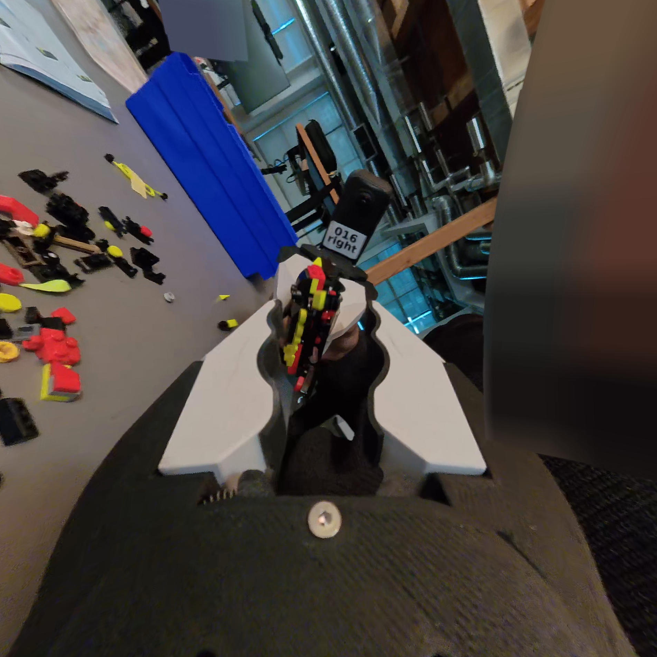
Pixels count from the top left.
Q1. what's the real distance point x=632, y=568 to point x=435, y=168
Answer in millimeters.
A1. About 4965 mm apart.

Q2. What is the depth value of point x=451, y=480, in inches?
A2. Maybe 2.4 in.

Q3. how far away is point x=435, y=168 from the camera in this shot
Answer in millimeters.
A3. Its depth is about 4167 mm.

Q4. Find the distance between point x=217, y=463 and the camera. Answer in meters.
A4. I'd say 0.063 m.

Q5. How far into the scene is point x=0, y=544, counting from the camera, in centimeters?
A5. Roughly 8.4 cm.

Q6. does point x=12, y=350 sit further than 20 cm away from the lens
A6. No

